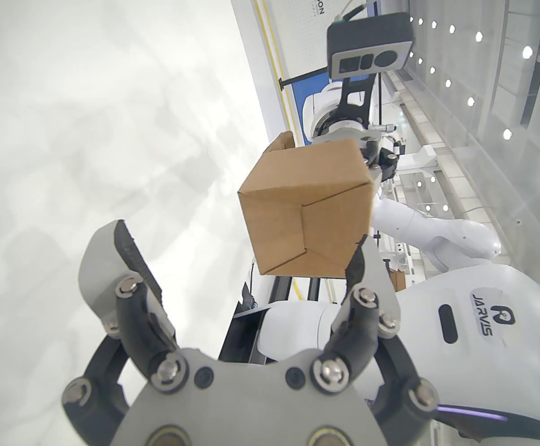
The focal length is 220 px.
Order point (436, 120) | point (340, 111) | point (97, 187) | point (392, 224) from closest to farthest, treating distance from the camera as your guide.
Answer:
point (97, 187), point (340, 111), point (392, 224), point (436, 120)

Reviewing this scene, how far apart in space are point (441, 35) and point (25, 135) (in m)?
7.257

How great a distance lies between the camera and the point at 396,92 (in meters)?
5.651

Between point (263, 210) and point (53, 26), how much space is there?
0.885 feet

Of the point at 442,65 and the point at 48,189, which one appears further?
the point at 442,65

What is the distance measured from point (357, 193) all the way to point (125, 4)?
367mm

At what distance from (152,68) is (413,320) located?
0.609 meters

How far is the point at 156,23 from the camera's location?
11.30 inches

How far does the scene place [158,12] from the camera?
28.8 cm

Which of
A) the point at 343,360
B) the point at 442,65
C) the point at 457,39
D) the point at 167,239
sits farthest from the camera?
the point at 442,65

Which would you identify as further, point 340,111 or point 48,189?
point 340,111

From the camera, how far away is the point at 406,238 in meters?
0.595

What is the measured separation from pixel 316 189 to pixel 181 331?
0.310 metres

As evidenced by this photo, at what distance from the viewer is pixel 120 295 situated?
0.215ft

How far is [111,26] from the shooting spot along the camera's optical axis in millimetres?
222

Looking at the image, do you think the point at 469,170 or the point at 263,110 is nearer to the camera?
the point at 263,110

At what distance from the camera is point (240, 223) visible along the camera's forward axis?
52.0 centimetres

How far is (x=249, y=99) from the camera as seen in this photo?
58.4 cm

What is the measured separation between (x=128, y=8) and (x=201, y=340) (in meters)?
0.500

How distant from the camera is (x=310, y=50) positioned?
2420 millimetres

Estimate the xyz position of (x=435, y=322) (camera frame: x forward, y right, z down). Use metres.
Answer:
(0.383, 0.296, 0.176)

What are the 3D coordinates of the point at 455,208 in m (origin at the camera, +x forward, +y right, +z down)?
(4.646, 3.937, -0.314)

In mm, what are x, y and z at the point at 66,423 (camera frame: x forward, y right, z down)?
(158, -187, 186)
